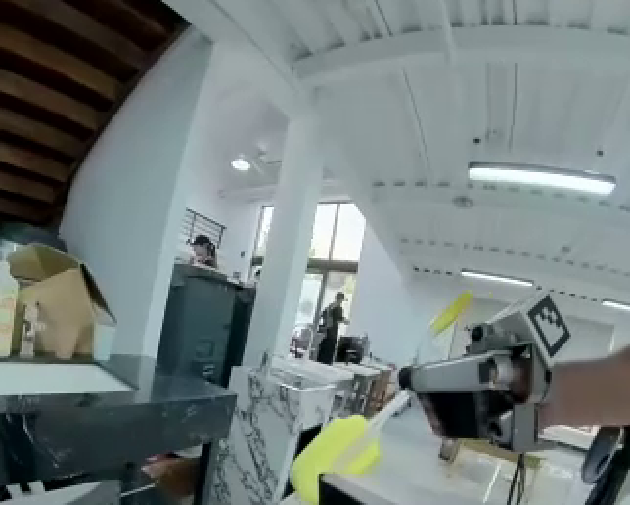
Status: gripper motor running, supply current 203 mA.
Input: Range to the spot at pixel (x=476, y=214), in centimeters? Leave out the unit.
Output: 390
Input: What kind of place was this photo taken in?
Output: A bright indoor workspace with a high white ceiling
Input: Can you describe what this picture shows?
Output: A tilted, wide-angle view of a bright white room with a hand-held gripper device bearing a black-and-white square marker, yellow-green items near it, an open cardboard box on a dark table, and people in the background.
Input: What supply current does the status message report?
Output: The reported supply current is 203 mA.
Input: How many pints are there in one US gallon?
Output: 8 pints
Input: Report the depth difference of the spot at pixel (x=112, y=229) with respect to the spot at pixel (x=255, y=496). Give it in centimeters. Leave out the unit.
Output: 48
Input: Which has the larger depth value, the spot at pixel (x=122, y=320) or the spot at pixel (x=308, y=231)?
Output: spot at pixel (x=308, y=231)
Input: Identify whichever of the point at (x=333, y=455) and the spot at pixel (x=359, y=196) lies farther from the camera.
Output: spot at pixel (x=359, y=196)
